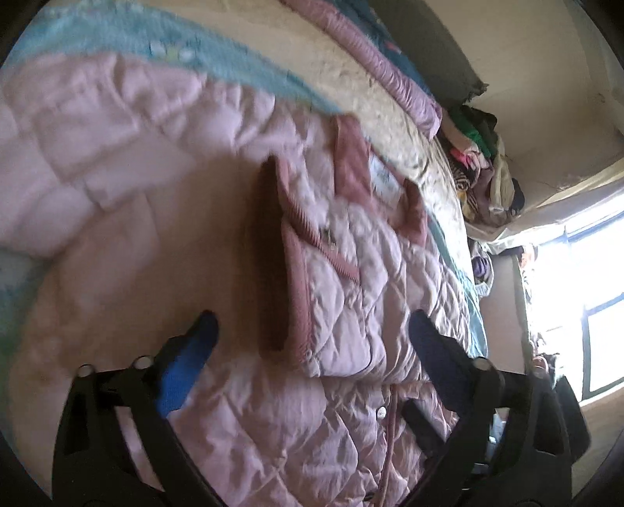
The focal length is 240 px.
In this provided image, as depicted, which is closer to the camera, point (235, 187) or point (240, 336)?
point (240, 336)

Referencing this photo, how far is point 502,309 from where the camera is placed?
4.568 feet

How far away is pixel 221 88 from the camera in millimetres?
182

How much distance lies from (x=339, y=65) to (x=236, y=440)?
802mm

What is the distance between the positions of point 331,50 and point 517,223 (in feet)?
5.52

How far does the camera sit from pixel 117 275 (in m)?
0.09

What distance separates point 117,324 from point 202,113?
16.4 cm

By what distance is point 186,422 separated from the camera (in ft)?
0.29

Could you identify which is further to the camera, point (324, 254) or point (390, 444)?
point (390, 444)

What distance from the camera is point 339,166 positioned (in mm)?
251

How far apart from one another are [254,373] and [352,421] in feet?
0.35

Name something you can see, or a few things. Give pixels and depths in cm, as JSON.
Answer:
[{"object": "pink quilted jacket", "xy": [351, 421], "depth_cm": 16.5}]

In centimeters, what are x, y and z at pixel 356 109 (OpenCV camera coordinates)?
(10.1, -31.7, 47.9)

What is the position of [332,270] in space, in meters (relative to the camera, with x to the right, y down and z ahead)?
(0.013, 0.014, 0.148)

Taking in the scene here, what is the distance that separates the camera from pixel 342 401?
0.17 meters

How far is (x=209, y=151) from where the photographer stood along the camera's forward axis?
15.6 centimetres

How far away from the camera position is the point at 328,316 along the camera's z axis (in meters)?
0.13
